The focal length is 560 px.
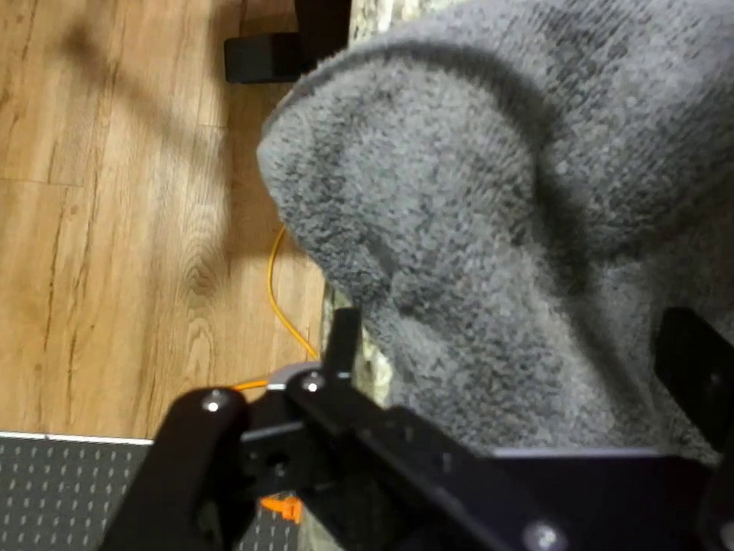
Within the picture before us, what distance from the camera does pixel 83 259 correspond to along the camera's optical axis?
1.03 meters

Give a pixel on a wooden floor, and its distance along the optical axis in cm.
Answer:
(108, 252), 103.2 cm

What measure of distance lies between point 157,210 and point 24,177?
0.23 metres

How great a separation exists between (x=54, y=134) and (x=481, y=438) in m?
1.12

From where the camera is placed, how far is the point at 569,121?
150mm

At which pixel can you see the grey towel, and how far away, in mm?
(444,206), 135 mm

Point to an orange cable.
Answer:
(274,297)

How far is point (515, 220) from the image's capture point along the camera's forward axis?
14.7 centimetres

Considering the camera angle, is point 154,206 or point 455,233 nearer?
point 455,233

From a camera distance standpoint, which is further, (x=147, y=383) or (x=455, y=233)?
(x=147, y=383)

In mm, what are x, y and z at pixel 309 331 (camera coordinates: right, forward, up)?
(-105, 1044, -104)

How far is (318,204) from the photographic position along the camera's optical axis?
0.17 metres

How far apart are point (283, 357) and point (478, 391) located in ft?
3.07

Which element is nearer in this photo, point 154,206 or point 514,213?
point 514,213

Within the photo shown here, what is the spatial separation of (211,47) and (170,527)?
1128 millimetres

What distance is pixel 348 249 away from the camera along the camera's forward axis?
171 millimetres

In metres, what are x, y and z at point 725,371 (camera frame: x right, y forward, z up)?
(0.082, 0.123, -0.022)

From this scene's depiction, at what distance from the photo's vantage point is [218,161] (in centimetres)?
105.8

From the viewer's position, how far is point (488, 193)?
13.9 centimetres

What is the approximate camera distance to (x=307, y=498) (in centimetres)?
11.5
